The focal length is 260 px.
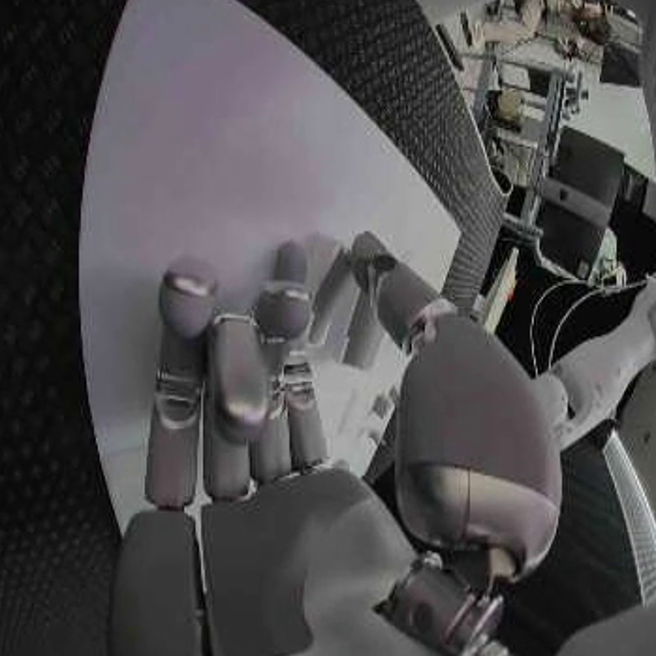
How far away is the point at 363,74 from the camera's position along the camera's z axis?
118mm

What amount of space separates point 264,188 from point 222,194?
0.067ft

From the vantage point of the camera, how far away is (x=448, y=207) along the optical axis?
26.9cm

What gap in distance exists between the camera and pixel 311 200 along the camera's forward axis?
128 millimetres

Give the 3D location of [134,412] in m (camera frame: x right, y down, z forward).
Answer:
(-0.095, 0.033, 0.099)

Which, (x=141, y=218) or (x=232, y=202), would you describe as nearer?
(x=141, y=218)

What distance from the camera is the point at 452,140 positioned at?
218mm

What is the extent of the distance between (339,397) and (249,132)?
0.631 ft

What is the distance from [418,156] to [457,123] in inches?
3.58

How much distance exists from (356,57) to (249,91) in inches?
2.72

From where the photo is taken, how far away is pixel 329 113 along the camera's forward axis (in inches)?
4.48

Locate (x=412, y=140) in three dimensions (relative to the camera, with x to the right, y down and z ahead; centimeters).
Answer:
(6.7, -11.9, 17.2)

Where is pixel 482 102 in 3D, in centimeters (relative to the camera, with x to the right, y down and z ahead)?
(70.1, -81.8, 84.3)

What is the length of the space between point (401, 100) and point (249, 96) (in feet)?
0.384

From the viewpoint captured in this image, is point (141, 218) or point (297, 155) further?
point (297, 155)

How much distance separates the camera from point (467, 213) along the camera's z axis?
1.063 ft

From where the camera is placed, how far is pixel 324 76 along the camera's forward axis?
10.2cm

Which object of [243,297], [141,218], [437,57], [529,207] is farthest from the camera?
[529,207]

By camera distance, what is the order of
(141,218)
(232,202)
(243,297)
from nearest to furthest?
(141,218), (232,202), (243,297)

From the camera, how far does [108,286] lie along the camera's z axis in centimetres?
7.4

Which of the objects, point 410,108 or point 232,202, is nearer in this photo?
point 232,202

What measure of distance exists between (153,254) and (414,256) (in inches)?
8.58

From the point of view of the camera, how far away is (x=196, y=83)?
0.069 metres
